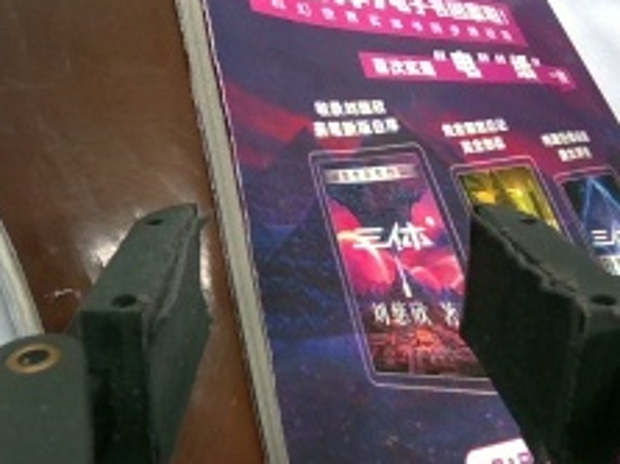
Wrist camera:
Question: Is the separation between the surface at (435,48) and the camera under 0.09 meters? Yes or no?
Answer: No.

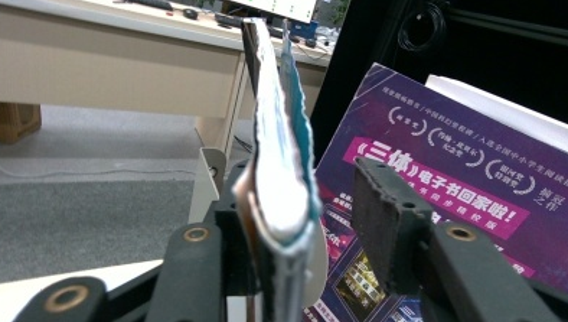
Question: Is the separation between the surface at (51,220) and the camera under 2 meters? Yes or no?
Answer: Yes.

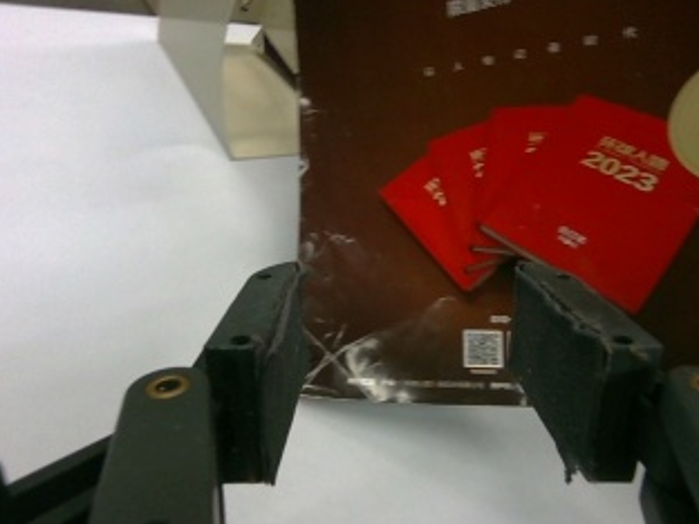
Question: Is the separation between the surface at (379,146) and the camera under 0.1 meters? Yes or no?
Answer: No.

